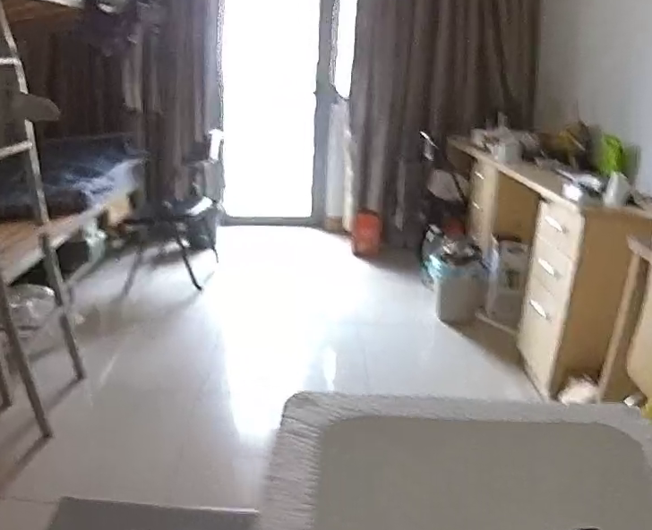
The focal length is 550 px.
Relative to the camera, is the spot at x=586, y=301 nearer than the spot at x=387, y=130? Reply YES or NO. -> YES
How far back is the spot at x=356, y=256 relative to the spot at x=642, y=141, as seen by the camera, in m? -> 1.19 m
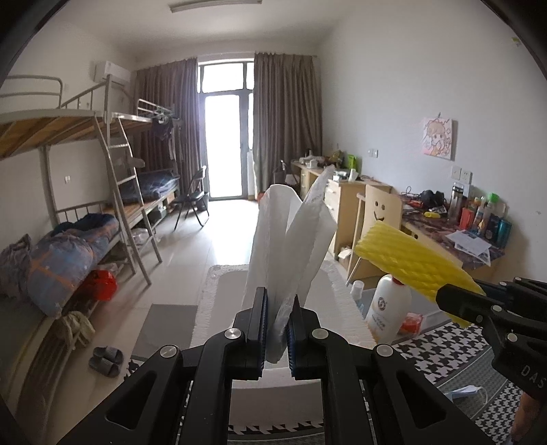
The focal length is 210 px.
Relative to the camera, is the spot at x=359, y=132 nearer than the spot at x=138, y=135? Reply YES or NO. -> YES
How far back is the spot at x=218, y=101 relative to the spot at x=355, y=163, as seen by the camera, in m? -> 0.65 m
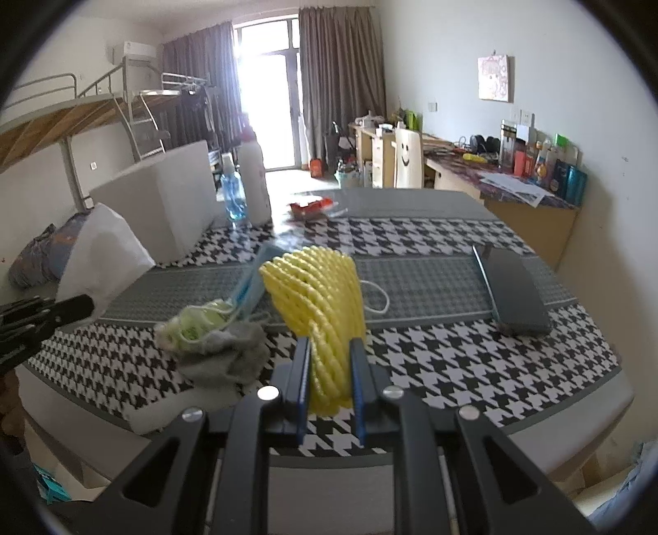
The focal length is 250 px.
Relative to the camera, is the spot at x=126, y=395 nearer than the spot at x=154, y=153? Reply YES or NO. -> YES
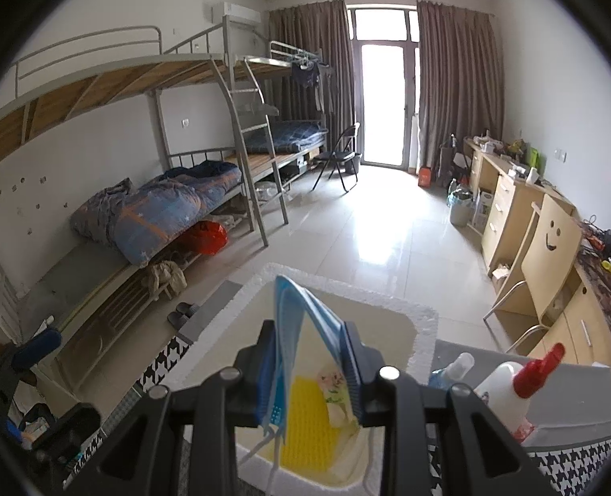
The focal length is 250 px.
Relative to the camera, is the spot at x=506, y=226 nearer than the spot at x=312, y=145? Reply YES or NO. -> YES
